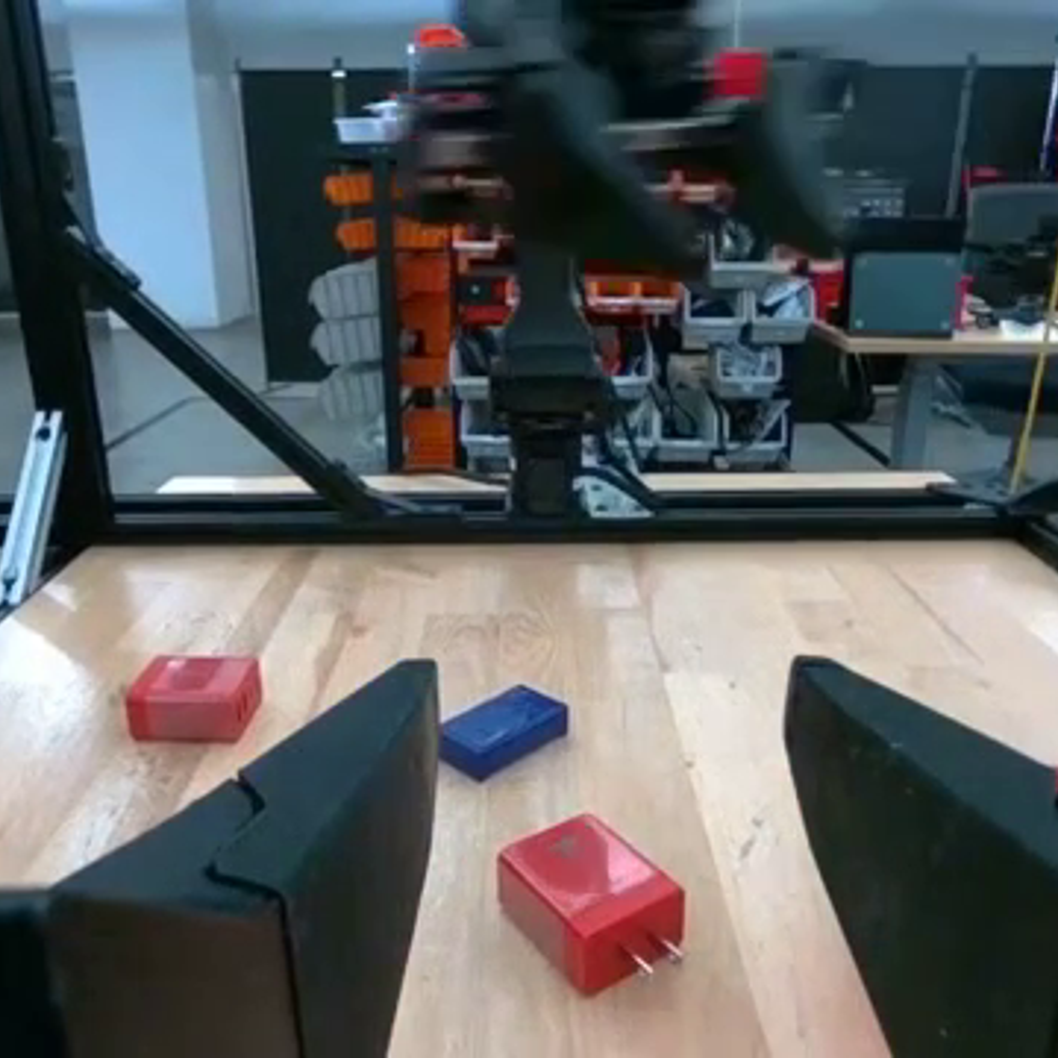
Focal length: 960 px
Operator: check: width of the red plug charger at (x=595, y=906) < 4.3 in?
Robot: yes
